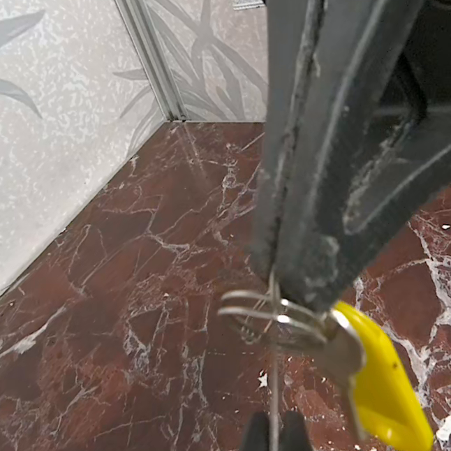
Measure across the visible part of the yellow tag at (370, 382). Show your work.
Physical span ≈ 1.3 cm
Endpoints: (352, 391), (403, 368)
Span in pixels = √((403 − 352)² + (391 − 368)²) = 56 px
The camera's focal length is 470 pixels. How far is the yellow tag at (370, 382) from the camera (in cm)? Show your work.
Depth = focal length × physical span / span in pixels = 470 × 1.3 / 56 = 10.9 cm
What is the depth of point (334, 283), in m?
0.09
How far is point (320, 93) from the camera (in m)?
0.09
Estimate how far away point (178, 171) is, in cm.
73.5
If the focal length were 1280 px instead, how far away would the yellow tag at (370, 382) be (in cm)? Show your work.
Depth = focal length × physical span / span in pixels = 1280 × 1.3 / 56 = 29.7 cm
